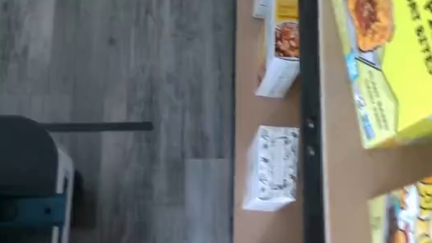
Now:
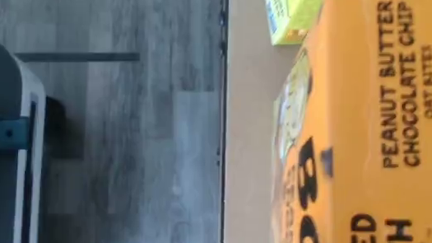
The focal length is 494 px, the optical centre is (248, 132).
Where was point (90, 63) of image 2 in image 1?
[104, 133]
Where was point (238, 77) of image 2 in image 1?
[336, 177]
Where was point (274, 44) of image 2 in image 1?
[366, 147]
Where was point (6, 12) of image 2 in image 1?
[23, 83]
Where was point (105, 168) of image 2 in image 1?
[118, 237]
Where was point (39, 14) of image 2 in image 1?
[55, 85]
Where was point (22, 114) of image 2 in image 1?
[58, 191]
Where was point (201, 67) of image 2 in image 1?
[212, 135]
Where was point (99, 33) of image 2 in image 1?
[113, 103]
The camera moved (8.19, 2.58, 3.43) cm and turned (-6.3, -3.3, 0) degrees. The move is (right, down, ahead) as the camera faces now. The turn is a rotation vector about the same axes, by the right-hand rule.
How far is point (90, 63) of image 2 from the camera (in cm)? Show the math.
In image 1: (104, 133)
Lens distortion: small
With the camera's turn undone = (104, 133) rotated by (6.3, 3.3, 0) degrees = (134, 79)
Parallax in x = 134 − 90 = 44 px
Pixels from centre = 134 − 248 = -114 px
Depth = (focal length × move right − pixels from centre × move ahead) / parallax = (494 × 8.19 − (-114) × 3.43) / 44 = (4045.86 − (-391.02)) / 44 = 4436.88 / 44 = 100.8 cm
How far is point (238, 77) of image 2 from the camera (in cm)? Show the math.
In image 1: (336, 177)
Lens distortion: small
With the camera's turn undone = (336, 177) rotated by (6.3, 3.3, 0) degrees = (365, 123)
Parallax in x = 365 − 238 = 127 px
Pixels from centre = 365 − 248 = 117 px
Depth = (focal length × move right − pixels from centre × move ahead) / parallax = (494 × 8.19 − 117 × 3.43) / 127 = (4045.86 − 401.31) / 127 = 3644.55 / 127 = 28.7 cm
